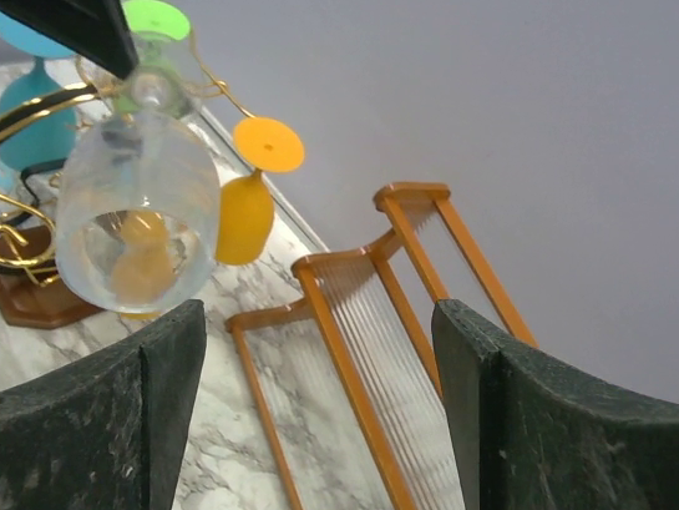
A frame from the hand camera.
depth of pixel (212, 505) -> about 54.6 cm
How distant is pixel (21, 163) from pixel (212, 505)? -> about 43.3 cm
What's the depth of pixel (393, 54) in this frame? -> about 66.6 cm
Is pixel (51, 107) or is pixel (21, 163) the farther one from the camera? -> pixel (21, 163)
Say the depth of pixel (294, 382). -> about 68.3 cm
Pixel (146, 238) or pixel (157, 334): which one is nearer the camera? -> pixel (157, 334)
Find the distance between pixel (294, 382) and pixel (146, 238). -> about 51.7 cm
